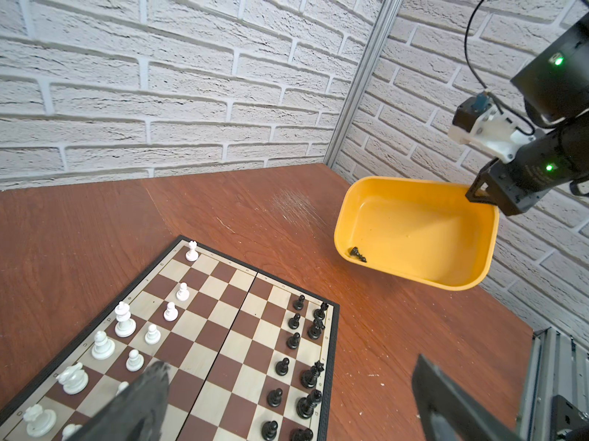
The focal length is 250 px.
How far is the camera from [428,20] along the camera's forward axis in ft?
2.13

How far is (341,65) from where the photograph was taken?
73.3cm

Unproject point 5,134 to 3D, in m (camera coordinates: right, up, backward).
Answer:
(-0.430, 0.120, -0.368)

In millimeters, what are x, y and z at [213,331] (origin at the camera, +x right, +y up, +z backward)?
(-104, -134, -313)

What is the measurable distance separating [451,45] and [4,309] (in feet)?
3.07

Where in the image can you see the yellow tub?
[422, 228]

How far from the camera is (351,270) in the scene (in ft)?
1.68

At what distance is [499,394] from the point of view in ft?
1.32

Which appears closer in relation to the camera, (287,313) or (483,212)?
(287,313)

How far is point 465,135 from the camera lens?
1.158 ft

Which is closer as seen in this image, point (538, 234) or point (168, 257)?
point (168, 257)

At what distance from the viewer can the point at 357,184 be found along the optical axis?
513mm

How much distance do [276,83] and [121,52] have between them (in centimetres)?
32.8

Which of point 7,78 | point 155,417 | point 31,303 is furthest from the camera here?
point 7,78

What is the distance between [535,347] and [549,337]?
5.9 centimetres

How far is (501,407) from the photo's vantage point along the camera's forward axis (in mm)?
385

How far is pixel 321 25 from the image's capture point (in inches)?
24.33

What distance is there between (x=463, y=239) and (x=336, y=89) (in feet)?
1.83
